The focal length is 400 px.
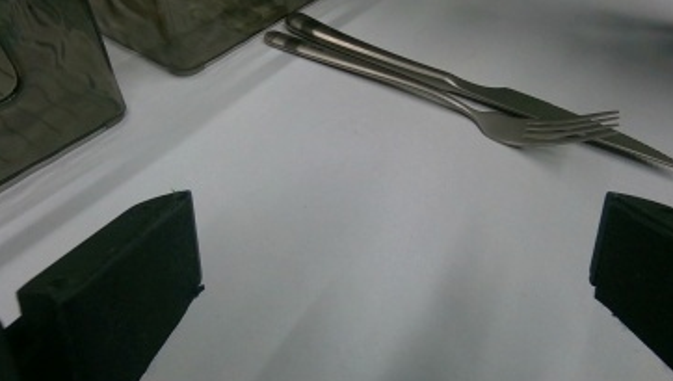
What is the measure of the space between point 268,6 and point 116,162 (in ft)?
0.414

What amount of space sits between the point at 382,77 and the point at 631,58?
0.188 meters

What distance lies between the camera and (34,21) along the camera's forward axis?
5.54 inches

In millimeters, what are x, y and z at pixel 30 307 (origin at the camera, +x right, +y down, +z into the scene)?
(-42, 16, 58)

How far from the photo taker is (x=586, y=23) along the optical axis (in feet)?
0.961

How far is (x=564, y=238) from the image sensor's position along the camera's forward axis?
166mm

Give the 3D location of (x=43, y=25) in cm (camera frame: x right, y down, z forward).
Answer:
(-10.2, -5.8, 14.4)

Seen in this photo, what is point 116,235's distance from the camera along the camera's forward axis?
0.073 m

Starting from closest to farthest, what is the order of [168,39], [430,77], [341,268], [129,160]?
[341,268] → [129,160] → [168,39] → [430,77]

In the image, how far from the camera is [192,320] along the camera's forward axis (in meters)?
0.135

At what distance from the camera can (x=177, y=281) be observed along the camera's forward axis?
8.5 cm

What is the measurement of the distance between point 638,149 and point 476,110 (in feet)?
0.273

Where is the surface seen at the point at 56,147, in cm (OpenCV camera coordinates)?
(-11.4, -1.8, 17.0)

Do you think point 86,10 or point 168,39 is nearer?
point 86,10

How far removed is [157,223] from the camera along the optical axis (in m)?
0.077

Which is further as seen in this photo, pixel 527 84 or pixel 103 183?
pixel 527 84

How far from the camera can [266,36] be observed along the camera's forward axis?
0.778 feet

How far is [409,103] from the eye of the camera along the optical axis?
0.215 meters

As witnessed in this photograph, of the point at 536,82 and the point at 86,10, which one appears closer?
the point at 86,10

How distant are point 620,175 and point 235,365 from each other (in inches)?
7.67

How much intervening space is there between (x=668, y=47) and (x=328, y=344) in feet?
1.076

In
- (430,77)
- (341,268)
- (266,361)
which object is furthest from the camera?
(430,77)

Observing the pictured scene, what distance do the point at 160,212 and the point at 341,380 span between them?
8.0cm
